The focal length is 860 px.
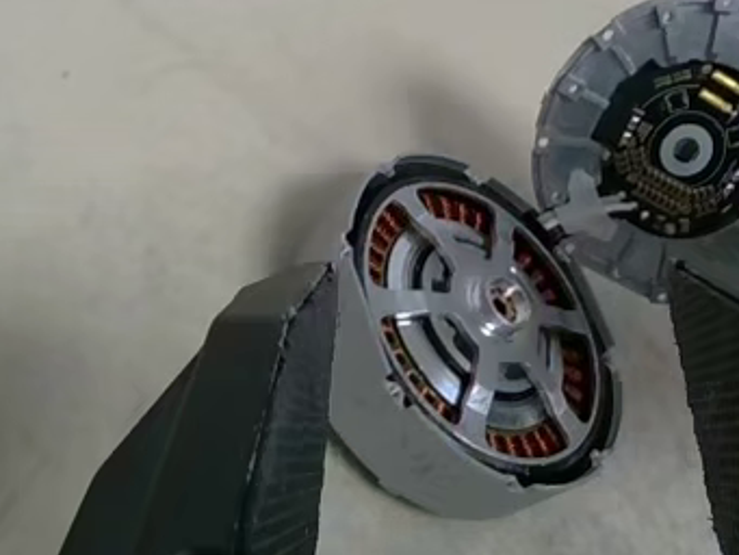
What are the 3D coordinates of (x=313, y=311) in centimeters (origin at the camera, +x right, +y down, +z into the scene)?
(-0.6, 0.3, 9.3)

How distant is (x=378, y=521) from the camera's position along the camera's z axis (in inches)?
7.57

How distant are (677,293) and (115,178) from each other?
0.126 meters

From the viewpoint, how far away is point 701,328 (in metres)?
0.097

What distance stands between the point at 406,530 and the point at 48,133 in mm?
116

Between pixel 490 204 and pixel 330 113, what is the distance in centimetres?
5.6

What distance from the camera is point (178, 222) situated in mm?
193

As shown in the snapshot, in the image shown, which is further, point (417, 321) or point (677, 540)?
point (677, 540)

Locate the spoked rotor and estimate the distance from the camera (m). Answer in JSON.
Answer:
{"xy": [488, 319], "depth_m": 0.210}

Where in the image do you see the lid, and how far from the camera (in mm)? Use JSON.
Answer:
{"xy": [692, 131], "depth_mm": 224}

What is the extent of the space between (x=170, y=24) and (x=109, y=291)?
0.084 m

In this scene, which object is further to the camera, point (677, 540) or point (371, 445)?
point (677, 540)

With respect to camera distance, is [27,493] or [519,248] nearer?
[27,493]

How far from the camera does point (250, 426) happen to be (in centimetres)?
7.0

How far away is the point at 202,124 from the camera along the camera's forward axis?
8.38 inches

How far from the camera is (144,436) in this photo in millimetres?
73

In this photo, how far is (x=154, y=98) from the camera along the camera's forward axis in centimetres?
20.6

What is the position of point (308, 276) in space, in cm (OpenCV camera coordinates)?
(-0.7, 0.0, 10.1)

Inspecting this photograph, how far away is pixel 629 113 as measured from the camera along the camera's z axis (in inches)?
8.94
